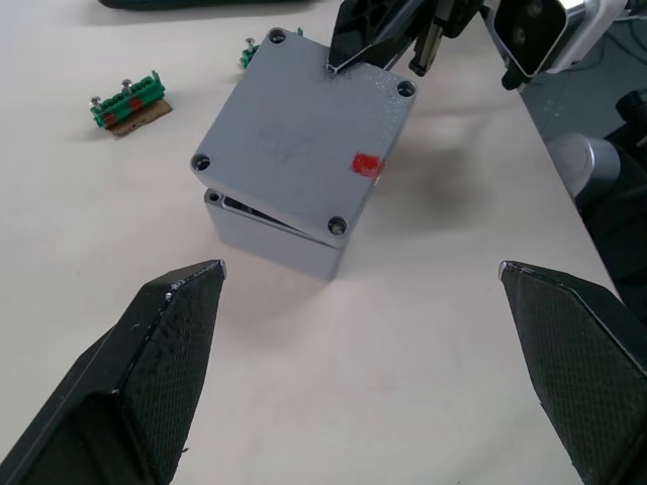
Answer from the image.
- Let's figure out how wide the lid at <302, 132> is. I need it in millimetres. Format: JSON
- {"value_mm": 73}
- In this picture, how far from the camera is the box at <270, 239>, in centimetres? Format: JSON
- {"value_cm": 19.4}
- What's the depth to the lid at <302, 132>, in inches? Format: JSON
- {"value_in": 6.7}
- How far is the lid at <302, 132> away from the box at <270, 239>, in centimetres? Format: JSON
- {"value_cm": 5.5}
